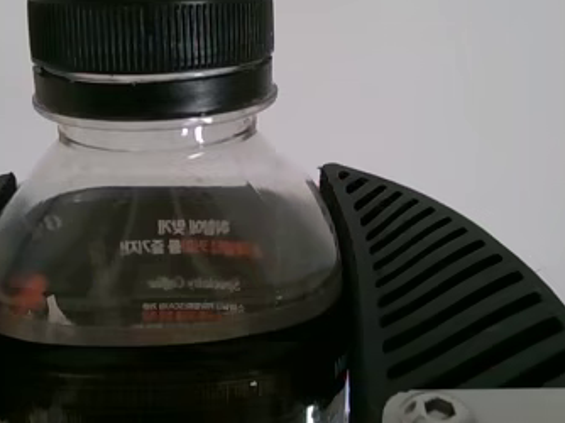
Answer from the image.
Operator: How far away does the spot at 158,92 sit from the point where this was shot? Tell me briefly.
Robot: Along the camera's viewing axis, the spot at 158,92 is 9.0 centimeters out.
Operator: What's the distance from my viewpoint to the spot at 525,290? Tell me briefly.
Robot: Relative to the camera, the spot at 525,290 sits at a depth of 9.2 centimeters.
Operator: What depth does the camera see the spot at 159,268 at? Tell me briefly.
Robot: The spot at 159,268 is at a depth of 8.8 centimeters.
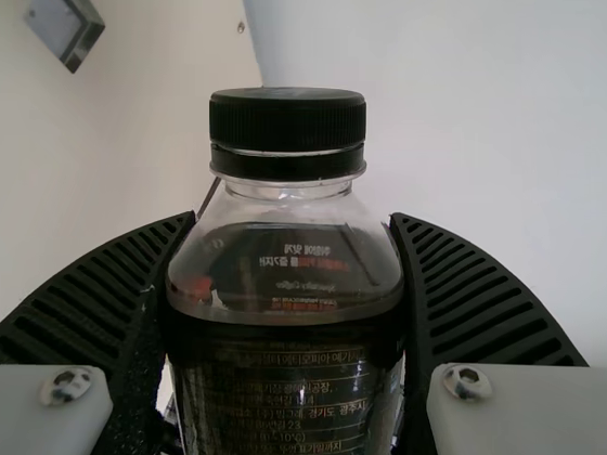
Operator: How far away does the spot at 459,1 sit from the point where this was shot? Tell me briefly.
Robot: Along the camera's viewing axis, the spot at 459,1 is 48.1 centimeters out.
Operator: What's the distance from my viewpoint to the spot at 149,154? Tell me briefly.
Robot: Relative to the camera, the spot at 149,154 sits at a depth of 47.4 centimeters.
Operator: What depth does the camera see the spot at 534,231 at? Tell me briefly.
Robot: The spot at 534,231 is at a depth of 77.1 centimeters.
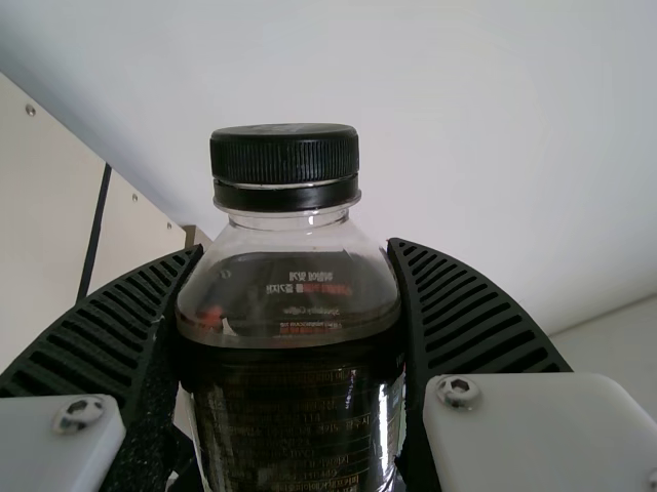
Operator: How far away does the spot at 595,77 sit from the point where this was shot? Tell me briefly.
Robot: Along the camera's viewing axis, the spot at 595,77 is 58.6 centimeters out.
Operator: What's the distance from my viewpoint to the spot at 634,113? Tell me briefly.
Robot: Relative to the camera, the spot at 634,113 sits at a depth of 63.8 centimeters.
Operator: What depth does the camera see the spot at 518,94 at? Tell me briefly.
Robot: The spot at 518,94 is at a depth of 60.8 centimeters.
